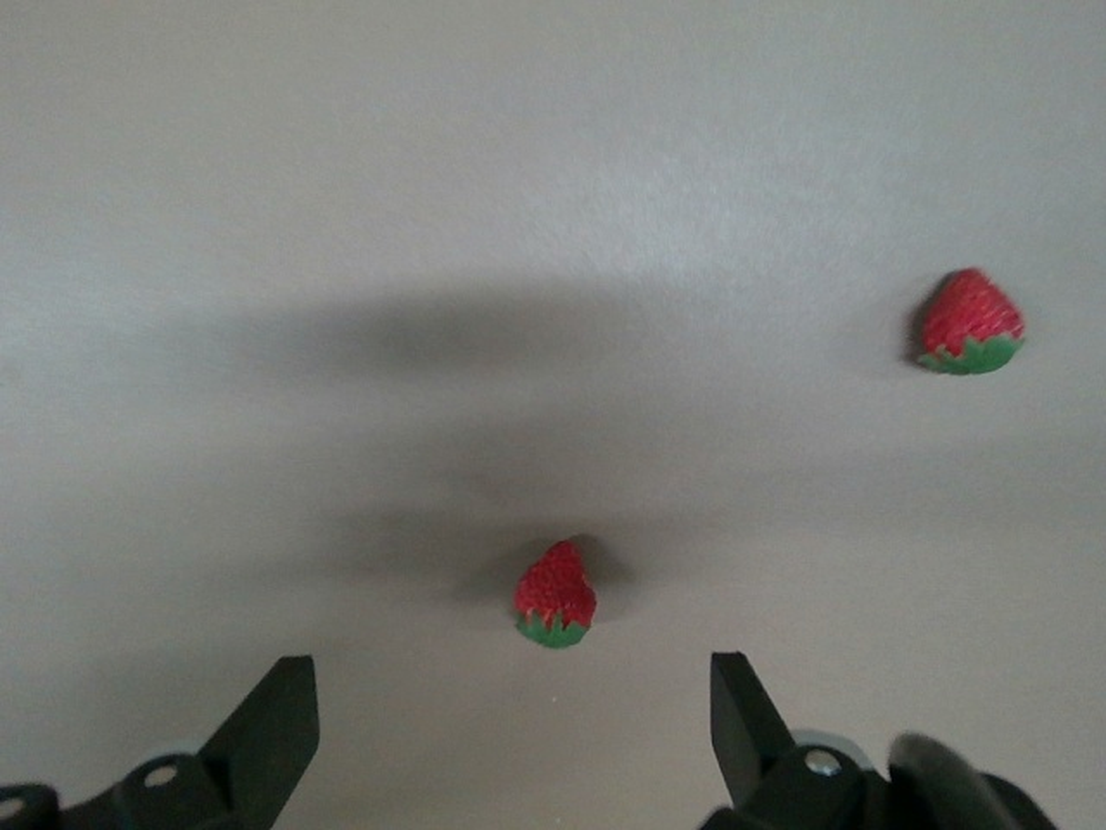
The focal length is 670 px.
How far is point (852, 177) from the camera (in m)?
0.242
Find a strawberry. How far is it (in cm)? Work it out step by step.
Location: (973, 329)
Edges: (934, 300), (1000, 366)
Span in the image = √((1000 − 934)² + (366 − 300)²) = 93 px
True span ≈ 3.2 cm
Distance from the camera = focal length × true span ÷ span in the image = 670 × 3.2 ÷ 93 = 23.1 cm
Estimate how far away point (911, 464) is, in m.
0.262
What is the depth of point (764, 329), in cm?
25.4
